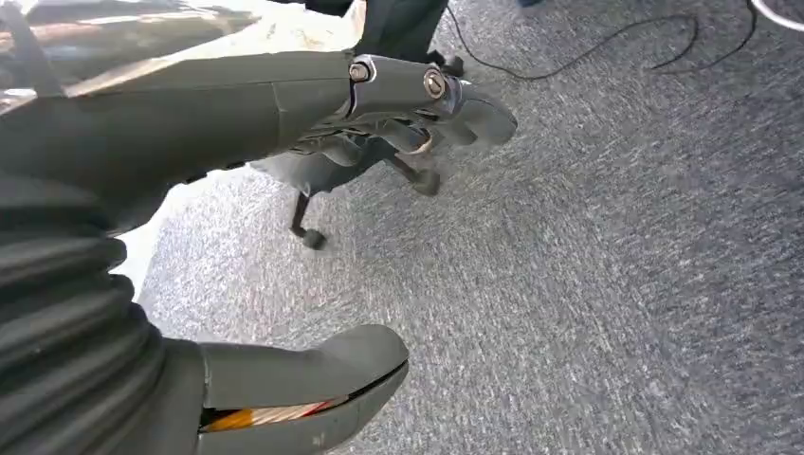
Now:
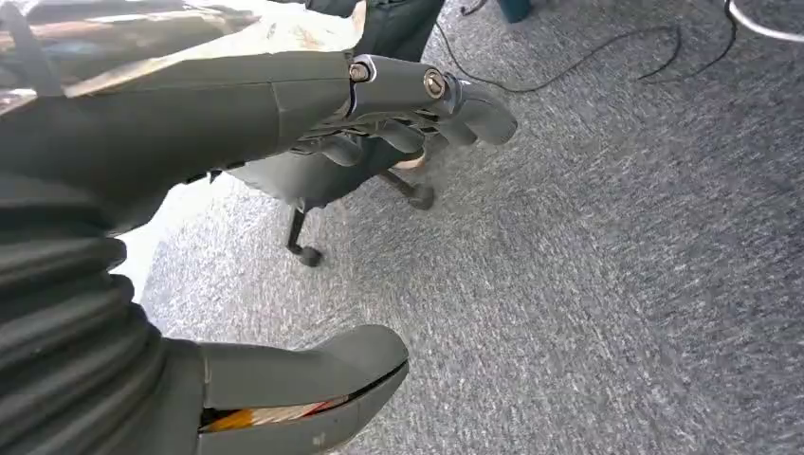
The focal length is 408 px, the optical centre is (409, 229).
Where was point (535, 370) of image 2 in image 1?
[534, 359]
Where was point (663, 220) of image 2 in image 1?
[669, 214]
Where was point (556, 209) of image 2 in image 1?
[561, 199]
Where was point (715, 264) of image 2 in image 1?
[720, 261]
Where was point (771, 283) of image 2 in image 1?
[776, 281]
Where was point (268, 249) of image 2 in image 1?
[272, 231]
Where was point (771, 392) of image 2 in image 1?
[769, 390]
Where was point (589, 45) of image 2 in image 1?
[603, 31]
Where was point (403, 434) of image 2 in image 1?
[401, 418]
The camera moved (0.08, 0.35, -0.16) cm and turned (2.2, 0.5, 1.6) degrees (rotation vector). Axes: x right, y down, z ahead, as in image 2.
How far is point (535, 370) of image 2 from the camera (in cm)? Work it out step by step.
Same point in image 1: (534, 359)
Lens distortion: small
Without the rotation = (534, 359) rotated by (-2.2, -0.5, -1.6) degrees = (536, 373)
Parallax in y = 373 − 370 = 3 px, too small to triangulate
Depth by eye ≈ 60.1 cm
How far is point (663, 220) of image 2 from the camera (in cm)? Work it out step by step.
Same point in image 1: (669, 214)
Lens distortion: small
Without the rotation = (669, 214) rotated by (-2.2, -0.5, -1.6) degrees = (663, 223)
Parallax in y = 223 − 220 = 3 px, too small to triangulate
Depth by eye ≈ 59.9 cm
